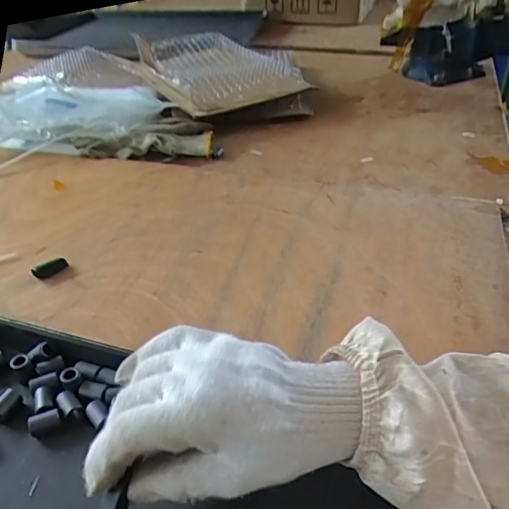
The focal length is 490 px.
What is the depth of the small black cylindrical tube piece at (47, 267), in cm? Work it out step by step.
Edge pixels: (33, 275), (67, 262)
Physical span ≈ 3.7 cm
Apparent span = √((67 − 33)² + (275 − 262)²) = 36 px
Distance = focal length × physical span ÷ apparent span = 490 × 3.7 ÷ 36 = 50.4 cm
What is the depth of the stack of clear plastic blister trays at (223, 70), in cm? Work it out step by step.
Edge pixels: (144, 75), (301, 72)
Physical span ≈ 31.1 cm
Apparent span = √((301 − 144)² + (75 − 72)²) = 157 px
Distance = focal length × physical span ÷ apparent span = 490 × 31.1 ÷ 157 = 97.1 cm
